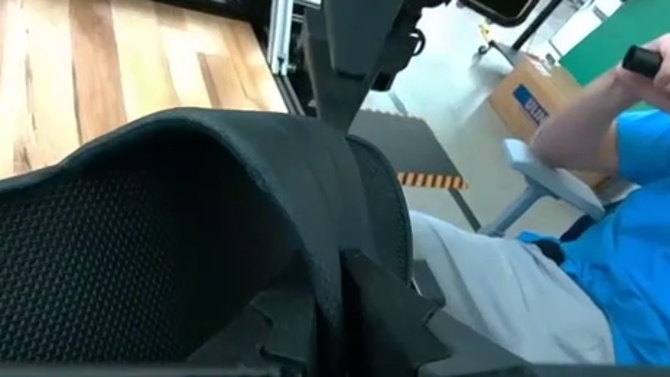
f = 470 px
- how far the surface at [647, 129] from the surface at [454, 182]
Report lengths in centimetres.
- 159.3 cm
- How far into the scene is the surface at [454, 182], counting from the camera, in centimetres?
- 239.4 cm
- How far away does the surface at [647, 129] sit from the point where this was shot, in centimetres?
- 80.4 cm
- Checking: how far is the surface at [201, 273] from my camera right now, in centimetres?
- 11.9 cm
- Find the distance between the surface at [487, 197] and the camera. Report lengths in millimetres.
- 2495 mm
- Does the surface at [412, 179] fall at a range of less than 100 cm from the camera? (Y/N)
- N
